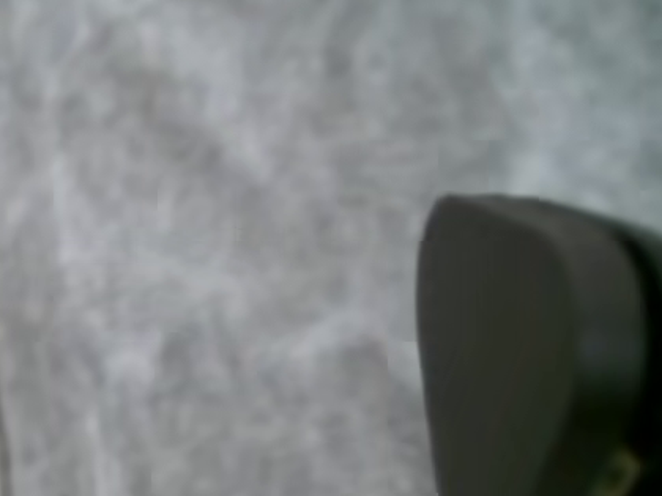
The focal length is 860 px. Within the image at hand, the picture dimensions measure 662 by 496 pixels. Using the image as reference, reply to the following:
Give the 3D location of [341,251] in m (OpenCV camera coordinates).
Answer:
(0.001, 0.001, 0.182)

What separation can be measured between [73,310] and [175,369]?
0.082 feet

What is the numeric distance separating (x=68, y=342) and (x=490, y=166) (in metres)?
0.10

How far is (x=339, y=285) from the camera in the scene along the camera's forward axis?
7.13 inches

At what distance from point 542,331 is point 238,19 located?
0.13 metres

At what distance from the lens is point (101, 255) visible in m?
0.18

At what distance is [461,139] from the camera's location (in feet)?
0.62

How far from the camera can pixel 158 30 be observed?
0.19 m

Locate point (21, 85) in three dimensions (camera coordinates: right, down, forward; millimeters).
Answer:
(-68, -36, 183)

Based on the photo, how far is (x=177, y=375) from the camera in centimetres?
17.4

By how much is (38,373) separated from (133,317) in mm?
23

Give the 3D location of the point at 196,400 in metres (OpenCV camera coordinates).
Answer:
(-0.028, 0.032, 0.174)

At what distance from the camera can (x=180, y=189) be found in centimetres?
18.2

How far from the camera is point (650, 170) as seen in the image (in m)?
0.19

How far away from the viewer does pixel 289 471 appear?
17.3 centimetres

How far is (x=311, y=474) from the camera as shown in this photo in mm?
173

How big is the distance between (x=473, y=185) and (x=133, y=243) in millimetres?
72

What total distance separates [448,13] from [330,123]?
35 millimetres
